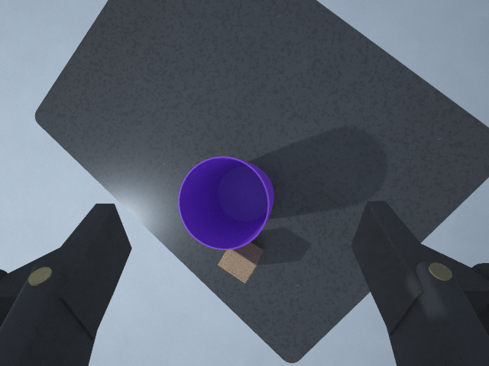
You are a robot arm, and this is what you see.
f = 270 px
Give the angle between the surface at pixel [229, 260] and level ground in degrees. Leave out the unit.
0
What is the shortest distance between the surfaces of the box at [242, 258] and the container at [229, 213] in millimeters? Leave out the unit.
14
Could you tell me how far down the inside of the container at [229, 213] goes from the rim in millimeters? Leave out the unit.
112
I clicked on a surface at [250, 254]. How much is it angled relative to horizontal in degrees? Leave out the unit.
90
